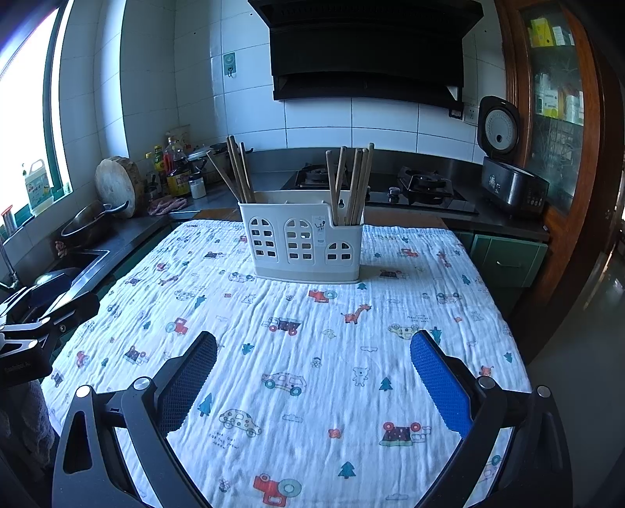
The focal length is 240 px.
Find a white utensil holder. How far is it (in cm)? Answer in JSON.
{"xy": [296, 244], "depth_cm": 37.4}
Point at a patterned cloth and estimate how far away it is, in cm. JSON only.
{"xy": [313, 408], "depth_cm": 23.0}
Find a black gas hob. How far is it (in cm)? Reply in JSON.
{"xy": [415, 189], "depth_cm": 84.3}
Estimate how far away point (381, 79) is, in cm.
80.5
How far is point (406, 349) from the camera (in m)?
0.285
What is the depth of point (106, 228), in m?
0.731
